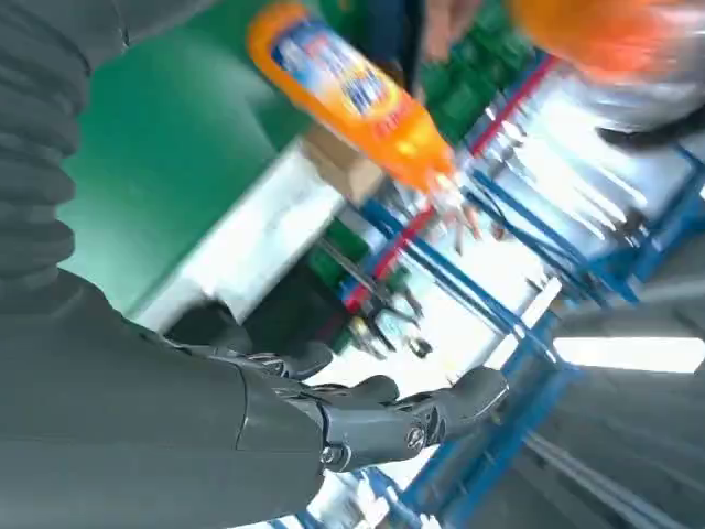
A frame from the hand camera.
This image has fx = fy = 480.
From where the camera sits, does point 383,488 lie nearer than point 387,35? no
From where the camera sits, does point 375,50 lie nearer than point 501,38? yes
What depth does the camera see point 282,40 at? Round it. From where the picture was taken, point 282,40 is about 0.55 m away.
